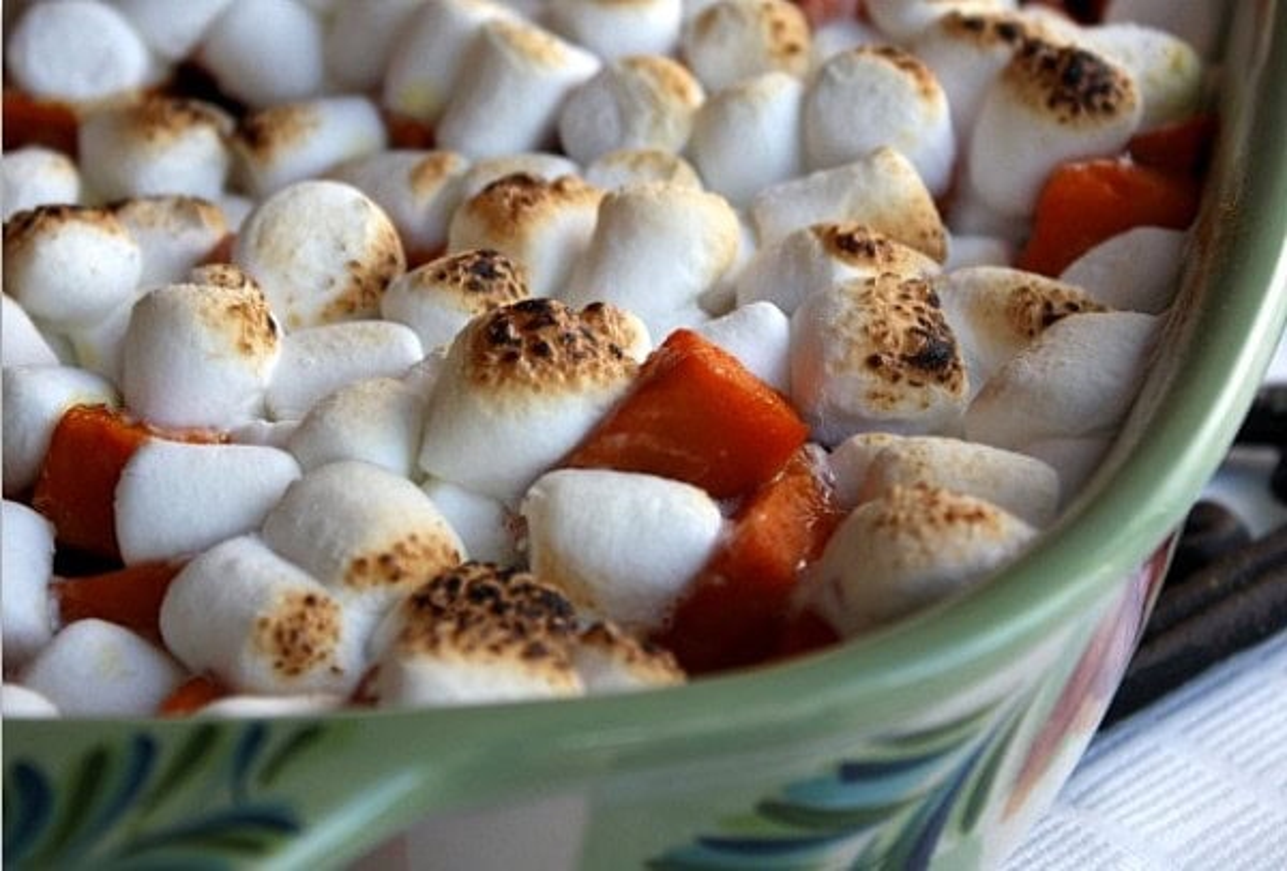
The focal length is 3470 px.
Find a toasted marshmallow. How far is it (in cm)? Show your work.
Location: (908, 556)
Endpoints: (801, 597), (1013, 515)
Size in the image = √((1013 − 801)² + (597 − 515)²) = 227 px
Real size ≈ 1.5 cm
Distance from the camera = focal length × real size / size in the image = 3470 × 1.5 / 227 = 22.9 cm
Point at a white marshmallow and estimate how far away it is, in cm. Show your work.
Location: (526, 391)
Endpoints: (423, 470), (625, 312)
Size in the image = √((625 − 423)² + (470 − 312)²) = 256 px
Real size ≈ 1.9 cm
Distance from the camera = focal length × real size / size in the image = 3470 × 1.9 / 256 = 25.8 cm
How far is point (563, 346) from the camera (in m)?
0.25
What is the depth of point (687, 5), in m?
0.33
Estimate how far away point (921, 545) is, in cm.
23.3
